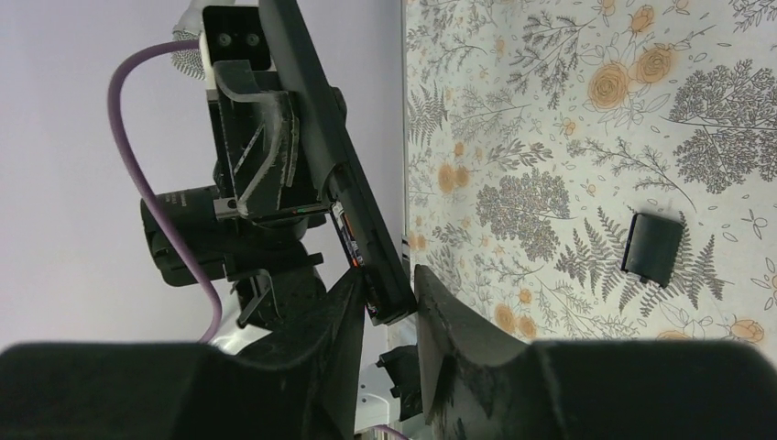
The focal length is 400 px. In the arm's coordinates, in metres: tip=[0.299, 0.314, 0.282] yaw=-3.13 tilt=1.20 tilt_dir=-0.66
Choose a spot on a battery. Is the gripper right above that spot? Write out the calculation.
Battery: at (351, 240)
Spot straight below the gripper: (761, 202)
Gap right in the image ≈ 0.002 m
Gap up in the image ≈ 0.016 m (as if seen from straight overhead; perspective puts the point's pixel below the landing spot)
Image right, in the arm's axes = (cos(yaw), sin(yaw)) = (cos(-3.13), sin(-3.13)) = (-1.000, -0.012)
Image up, in the arm's axes = (-sin(yaw), cos(yaw)) = (0.012, -1.000)
Move = gap right × image right + gap up × image up = 0.002 × (-1.000, -0.012) + 0.016 × (0.012, -1.000) = (-0.002, -0.016) m
New position = tip + move = (0.299, 0.314) + (-0.002, -0.016) = (0.297, 0.298) m
Distance to move = √((-0.002)² + (-0.016)²) = 0.016 m
Lined up (within 0.02 m)? 0.016 < 0.02, so yes
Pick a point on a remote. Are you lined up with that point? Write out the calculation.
Remote: at (315, 137)
Spot straight below the gripper: (761, 202)
Gap right in the image ≈ -0.019 m
Gap up in the image ≈ 0.050 m
Image right, in the arm's axes = (cos(yaw), sin(yaw)) = (cos(-3.13), sin(-3.13)) = (-1.000, -0.012)
Image up, in the arm's axes = (-sin(yaw), cos(yaw)) = (0.012, -1.000)
Move = gap right × image right + gap up × image up = -0.019 × (-1.000, -0.012) + 0.050 × (0.012, -1.000) = (0.020, -0.050) m
New position = tip + move = (0.299, 0.314) + (0.020, -0.050) = (0.319, 0.264) m
Distance to move = √(0.020² + (-0.050)²) = 0.054 m
Lined up (within 0.02 m)? 0.054 ≥ 0.02, so no
